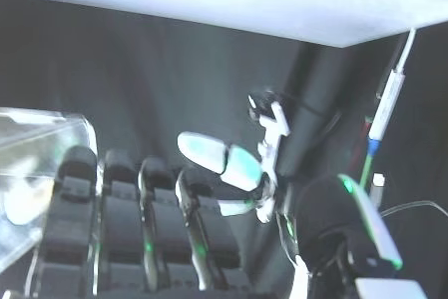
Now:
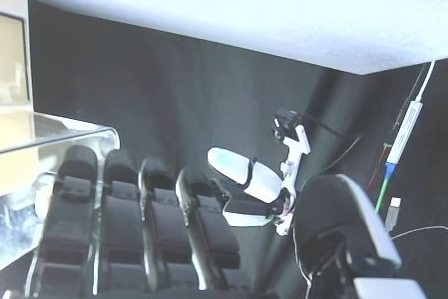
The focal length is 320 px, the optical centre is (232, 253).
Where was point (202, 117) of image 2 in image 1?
[176, 101]
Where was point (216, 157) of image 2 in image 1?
[187, 143]
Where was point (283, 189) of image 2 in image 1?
[263, 174]
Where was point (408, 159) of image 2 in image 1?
[391, 134]
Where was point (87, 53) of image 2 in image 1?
[49, 39]
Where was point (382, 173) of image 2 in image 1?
[364, 150]
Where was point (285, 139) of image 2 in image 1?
[262, 120]
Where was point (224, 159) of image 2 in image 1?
[196, 145]
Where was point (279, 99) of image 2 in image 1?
[256, 78]
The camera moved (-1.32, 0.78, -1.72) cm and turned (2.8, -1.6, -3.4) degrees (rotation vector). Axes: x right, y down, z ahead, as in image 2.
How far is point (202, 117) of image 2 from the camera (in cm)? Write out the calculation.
In image 1: (176, 101)
Lens distortion: small
With the camera's turn undone = (176, 101) rotated by (-2.8, 1.6, 3.4) degrees = (195, 118)
Parallax in x = 195 - 202 = -7 px, too small to triangulate
Estimated depth: about 70.2 cm
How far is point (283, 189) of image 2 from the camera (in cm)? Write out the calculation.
In image 1: (263, 174)
Lens distortion: small
With the camera's turn undone = (263, 174) rotated by (-2.8, 1.6, 3.4) degrees = (276, 192)
Parallax in x = 276 - 283 = -7 px, too small to triangulate
Estimated depth: about 44.2 cm
